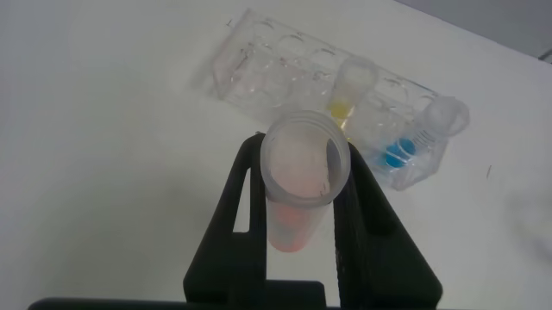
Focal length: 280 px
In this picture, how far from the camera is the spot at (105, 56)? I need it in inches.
14.1 inches
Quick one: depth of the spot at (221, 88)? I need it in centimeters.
34.5 centimeters
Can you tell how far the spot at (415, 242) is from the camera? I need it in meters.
0.294 meters
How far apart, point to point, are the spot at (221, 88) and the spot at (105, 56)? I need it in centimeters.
16.0 centimeters
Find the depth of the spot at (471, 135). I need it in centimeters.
33.2 centimeters
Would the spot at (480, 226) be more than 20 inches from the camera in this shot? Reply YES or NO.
NO
